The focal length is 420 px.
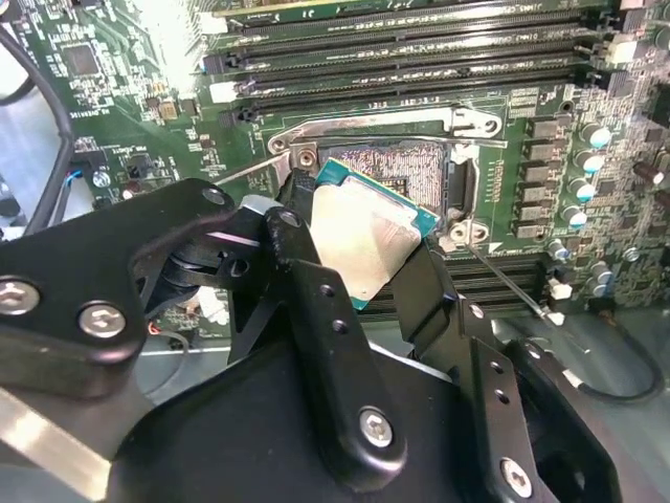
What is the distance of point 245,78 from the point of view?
0.539ft

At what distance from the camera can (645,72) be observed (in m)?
0.168

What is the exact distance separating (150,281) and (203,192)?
27 millimetres

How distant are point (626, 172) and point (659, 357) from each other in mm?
98

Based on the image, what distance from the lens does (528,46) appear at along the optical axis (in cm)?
16.1

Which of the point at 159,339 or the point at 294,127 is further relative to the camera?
the point at 159,339

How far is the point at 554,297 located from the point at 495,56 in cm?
12.3

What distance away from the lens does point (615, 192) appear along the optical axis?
199 millimetres

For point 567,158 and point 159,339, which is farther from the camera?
point 159,339

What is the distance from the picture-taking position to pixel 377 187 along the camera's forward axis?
138 mm

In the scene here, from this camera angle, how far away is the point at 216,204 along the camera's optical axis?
0.101 meters

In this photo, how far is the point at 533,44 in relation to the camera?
161 mm

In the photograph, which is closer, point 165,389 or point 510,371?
point 510,371

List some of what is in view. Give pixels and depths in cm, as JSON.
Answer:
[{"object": "cpu", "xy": [361, 244], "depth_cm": 14.6}]

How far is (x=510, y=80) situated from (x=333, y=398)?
158mm

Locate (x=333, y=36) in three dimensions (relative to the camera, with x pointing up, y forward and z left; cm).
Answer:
(8.2, 16.0, 0.0)

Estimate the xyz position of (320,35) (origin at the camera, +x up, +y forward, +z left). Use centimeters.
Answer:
(8.3, 16.0, 0.5)

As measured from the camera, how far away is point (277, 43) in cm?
16.1
